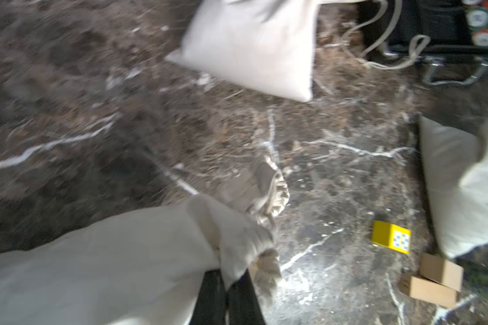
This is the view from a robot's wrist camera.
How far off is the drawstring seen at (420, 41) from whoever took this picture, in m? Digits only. 0.319
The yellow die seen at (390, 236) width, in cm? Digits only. 2.9
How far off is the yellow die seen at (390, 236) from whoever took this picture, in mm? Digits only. 281
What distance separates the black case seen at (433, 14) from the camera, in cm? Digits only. 38.5
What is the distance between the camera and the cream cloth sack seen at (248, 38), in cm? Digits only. 21.3
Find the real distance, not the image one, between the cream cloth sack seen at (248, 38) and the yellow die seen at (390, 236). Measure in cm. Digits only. 28.9
